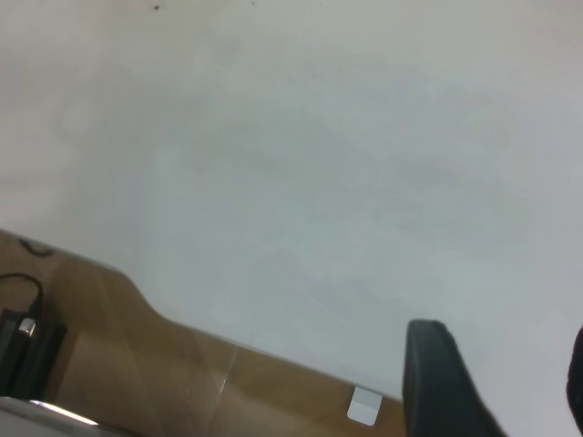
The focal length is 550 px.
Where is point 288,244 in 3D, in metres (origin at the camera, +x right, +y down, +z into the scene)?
(0.001, 0.017, 0.453)

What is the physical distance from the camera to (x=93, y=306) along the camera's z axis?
52.27 inches

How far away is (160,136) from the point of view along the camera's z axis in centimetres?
48.3

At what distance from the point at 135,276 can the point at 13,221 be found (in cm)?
11.3

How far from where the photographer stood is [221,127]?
48.5 cm

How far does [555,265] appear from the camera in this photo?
44.8cm

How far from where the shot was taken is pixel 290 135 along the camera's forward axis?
1.586ft

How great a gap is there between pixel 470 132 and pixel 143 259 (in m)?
0.298

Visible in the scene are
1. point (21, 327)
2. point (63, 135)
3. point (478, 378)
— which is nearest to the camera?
point (478, 378)

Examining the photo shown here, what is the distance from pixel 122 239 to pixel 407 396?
1.212 ft

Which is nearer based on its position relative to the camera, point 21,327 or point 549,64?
point 549,64

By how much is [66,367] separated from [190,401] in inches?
11.92

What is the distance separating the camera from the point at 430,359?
10.5 cm

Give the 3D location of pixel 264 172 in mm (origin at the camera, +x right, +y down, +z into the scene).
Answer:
(-19, -43, 472)

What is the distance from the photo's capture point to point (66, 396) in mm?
1270

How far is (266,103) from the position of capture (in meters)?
0.493

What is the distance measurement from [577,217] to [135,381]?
3.499ft

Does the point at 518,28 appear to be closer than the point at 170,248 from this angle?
No

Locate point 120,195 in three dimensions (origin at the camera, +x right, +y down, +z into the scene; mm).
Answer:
(-139, -23, 465)

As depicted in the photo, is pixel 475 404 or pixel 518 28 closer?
pixel 475 404

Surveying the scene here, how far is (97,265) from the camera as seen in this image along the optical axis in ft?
1.469

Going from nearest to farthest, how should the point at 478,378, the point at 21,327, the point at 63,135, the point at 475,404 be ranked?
the point at 475,404
the point at 478,378
the point at 63,135
the point at 21,327

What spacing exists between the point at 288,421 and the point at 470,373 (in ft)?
2.925
